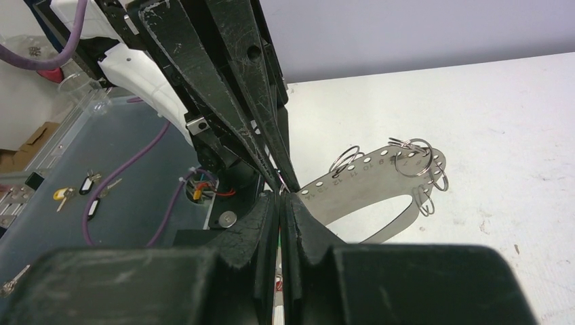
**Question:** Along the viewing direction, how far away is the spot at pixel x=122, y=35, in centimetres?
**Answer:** 29.0 centimetres

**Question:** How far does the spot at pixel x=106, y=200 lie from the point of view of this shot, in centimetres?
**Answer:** 55.9 centimetres

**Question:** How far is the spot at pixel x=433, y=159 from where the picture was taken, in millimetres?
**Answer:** 172 millimetres

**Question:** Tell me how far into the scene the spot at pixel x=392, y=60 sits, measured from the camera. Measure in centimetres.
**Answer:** 63.1 centimetres

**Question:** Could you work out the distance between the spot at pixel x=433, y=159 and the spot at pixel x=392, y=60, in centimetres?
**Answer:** 52.8 centimetres

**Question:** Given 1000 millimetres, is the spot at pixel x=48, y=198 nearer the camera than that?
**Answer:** Yes

